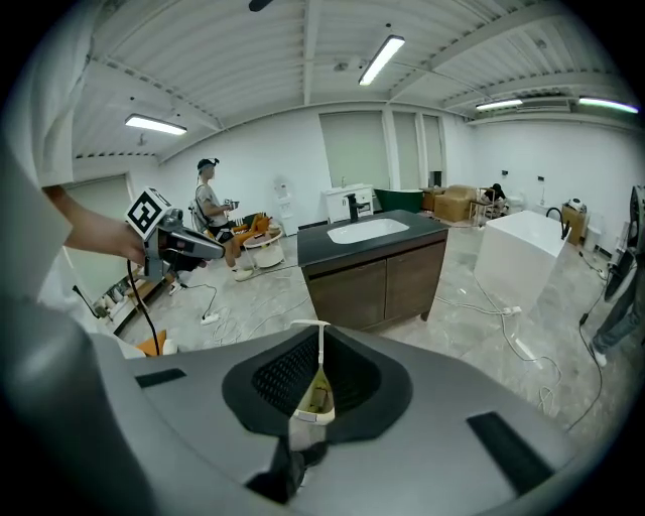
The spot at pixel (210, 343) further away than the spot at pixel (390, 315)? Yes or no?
Yes
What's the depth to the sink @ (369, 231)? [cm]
95.0 cm
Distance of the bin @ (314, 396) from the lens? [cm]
67.0 cm
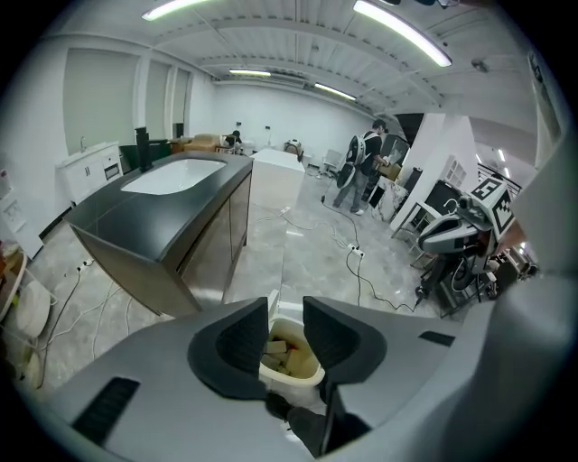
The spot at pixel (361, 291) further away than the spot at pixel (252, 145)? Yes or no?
No
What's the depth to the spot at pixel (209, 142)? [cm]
260.4 cm
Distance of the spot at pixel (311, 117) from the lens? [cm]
381.1 cm
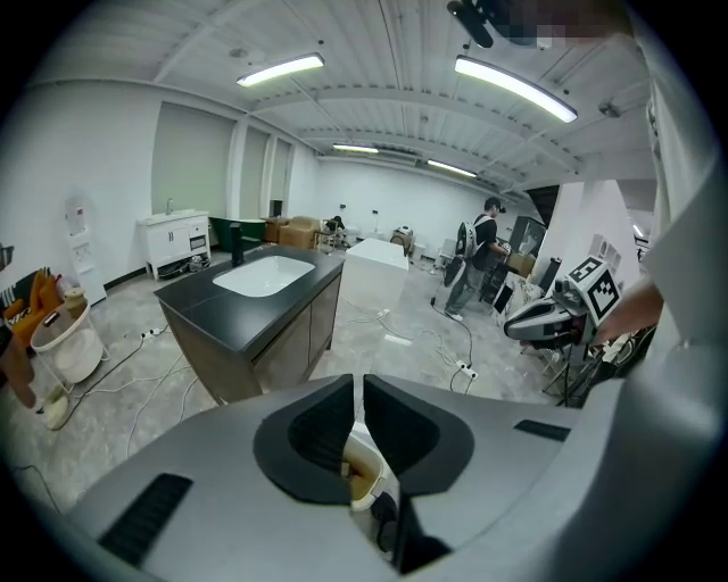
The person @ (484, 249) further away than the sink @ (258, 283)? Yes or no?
Yes
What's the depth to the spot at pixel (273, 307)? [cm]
48.7 cm
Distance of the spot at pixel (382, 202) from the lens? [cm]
473.2 cm
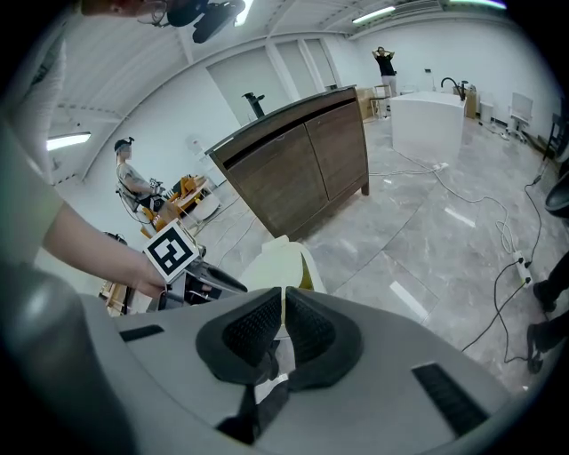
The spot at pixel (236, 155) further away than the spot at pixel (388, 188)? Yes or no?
No
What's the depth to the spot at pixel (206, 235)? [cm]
157.4 cm
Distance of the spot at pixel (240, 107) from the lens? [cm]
243.6 cm
